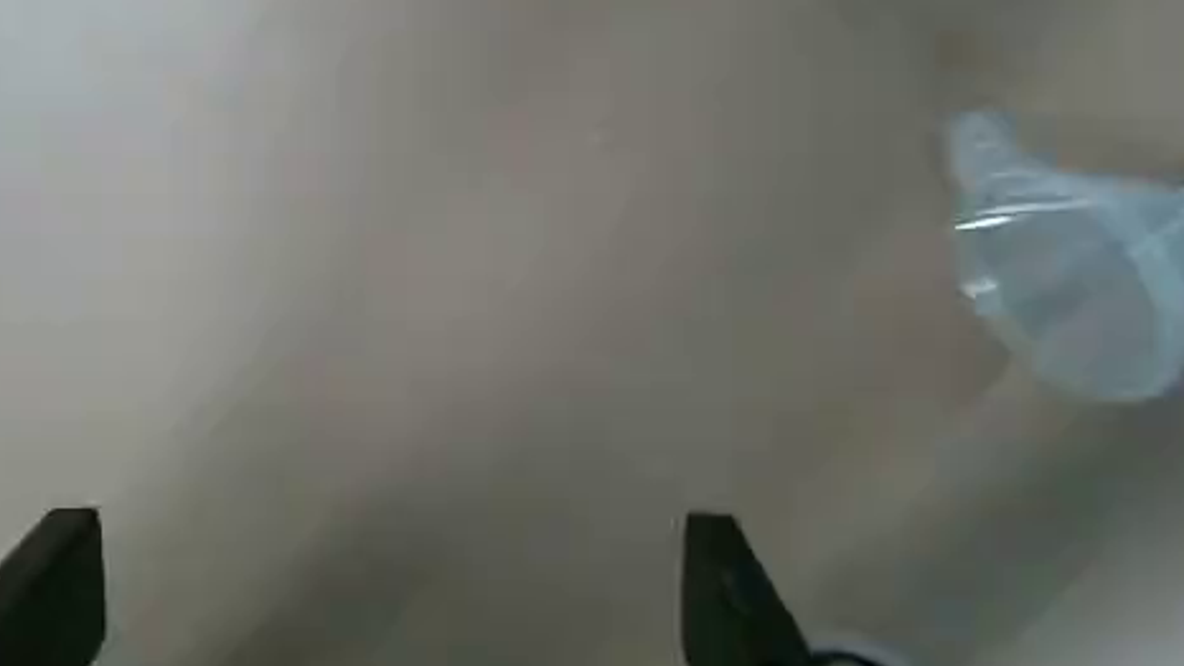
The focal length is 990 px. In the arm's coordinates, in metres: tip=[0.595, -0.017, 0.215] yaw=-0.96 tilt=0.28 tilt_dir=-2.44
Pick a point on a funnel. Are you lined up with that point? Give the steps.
Funnel: at (1083, 268)
Where the gripper would land: (421, 110)
Error right in the picture ~ 0.258 m
Error up in the picture ~ -0.069 m
Picture right, in the arm's axes = (cos(yaw), sin(yaw)) = (cos(-0.96), sin(-0.96)) = (0.574, -0.819)
Picture up, in the arm's axes = (-sin(yaw), cos(yaw)) = (0.819, 0.574)
Move = error right * picture right + error up * picture up = 0.258 * (0.574, -0.819) + (-0.069) * (0.819, 0.574) = (0.092, -0.251) m
Goal = tip + move = (0.595, -0.017) + (0.092, -0.251) = (0.687, -0.268) m
Distance to move = sqrt(0.092**2 + (-0.251)**2) = 0.267 m
Lined up (within 0.02 m)? 0.267 >= 0.02, so no
